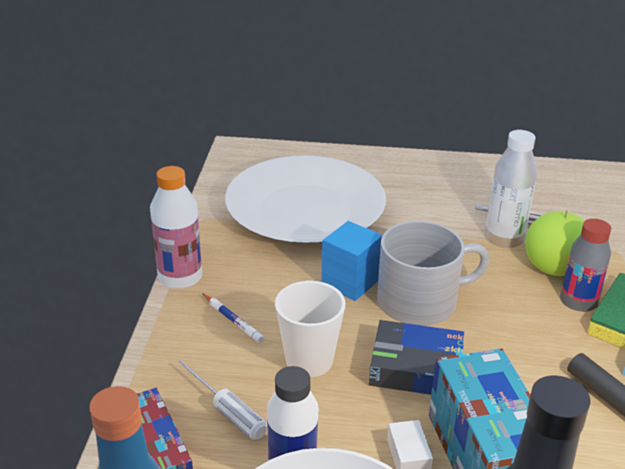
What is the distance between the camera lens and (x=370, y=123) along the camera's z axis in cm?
264.9

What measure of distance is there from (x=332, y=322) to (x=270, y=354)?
105 mm

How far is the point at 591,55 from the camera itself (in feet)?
10.232

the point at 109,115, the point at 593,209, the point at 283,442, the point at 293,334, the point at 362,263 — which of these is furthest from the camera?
the point at 109,115

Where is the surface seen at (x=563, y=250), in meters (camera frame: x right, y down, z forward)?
(0.288, 0.018, 0.971)

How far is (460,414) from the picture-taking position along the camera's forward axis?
0.739m

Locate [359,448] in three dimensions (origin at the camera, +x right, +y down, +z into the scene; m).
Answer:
(0.044, 0.200, 0.796)

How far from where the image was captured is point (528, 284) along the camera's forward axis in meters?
1.003

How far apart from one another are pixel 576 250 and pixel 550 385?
517 mm

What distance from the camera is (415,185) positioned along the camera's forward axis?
1182mm

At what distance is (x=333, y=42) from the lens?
3.180 metres

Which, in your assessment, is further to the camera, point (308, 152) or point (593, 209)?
point (308, 152)

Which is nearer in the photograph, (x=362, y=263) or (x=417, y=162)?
(x=362, y=263)

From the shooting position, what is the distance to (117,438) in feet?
1.715

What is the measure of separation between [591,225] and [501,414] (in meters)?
0.291

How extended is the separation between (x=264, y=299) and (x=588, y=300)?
0.366 meters

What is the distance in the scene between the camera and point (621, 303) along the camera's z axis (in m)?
0.937
